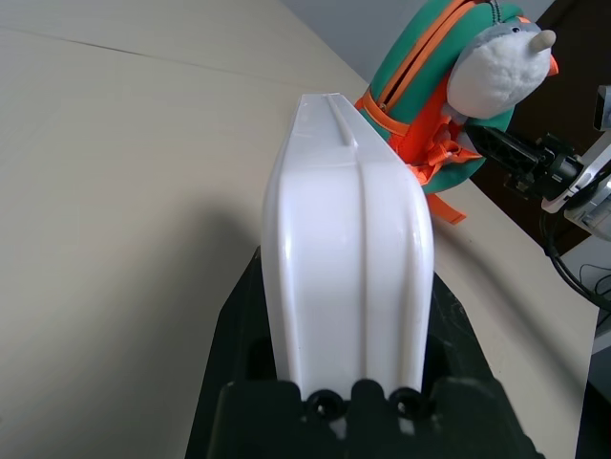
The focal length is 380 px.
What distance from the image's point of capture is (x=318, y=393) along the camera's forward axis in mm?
65

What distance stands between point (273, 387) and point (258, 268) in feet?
0.121

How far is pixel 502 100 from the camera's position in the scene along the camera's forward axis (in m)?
0.340

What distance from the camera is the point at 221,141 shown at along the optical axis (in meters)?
0.381

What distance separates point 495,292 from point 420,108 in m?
0.274

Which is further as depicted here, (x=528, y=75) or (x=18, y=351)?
(x=528, y=75)

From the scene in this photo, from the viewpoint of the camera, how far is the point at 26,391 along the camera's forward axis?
0.516 feet

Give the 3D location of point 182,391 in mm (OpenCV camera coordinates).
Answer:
(-64, 82, 192)

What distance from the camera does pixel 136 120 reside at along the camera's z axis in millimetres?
324

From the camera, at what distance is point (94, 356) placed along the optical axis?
0.594ft

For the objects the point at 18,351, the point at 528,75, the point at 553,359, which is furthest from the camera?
the point at 553,359

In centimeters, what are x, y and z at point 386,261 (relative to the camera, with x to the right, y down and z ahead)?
(1.4, 0.5, 6.8)

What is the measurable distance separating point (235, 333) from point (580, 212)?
39.0 cm

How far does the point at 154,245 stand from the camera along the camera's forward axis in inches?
9.68

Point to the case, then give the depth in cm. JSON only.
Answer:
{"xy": [344, 249], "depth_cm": 6.8}

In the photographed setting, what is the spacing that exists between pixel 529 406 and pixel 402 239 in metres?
0.381

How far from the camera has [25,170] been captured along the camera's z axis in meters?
0.230

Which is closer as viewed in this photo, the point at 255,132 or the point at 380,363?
the point at 380,363
